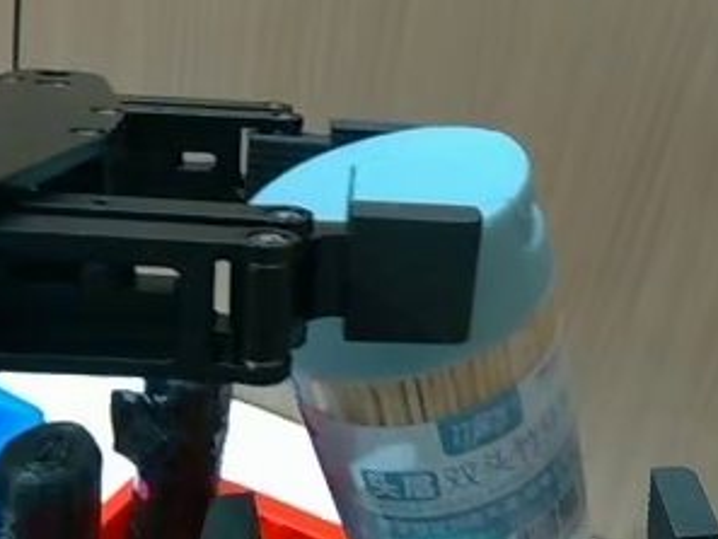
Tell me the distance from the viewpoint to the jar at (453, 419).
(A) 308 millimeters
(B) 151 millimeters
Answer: B
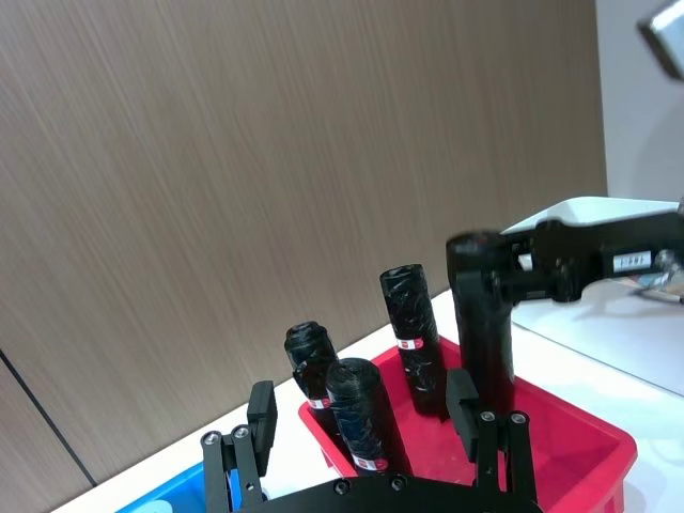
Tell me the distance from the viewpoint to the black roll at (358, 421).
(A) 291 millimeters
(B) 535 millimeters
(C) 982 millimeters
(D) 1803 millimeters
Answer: A
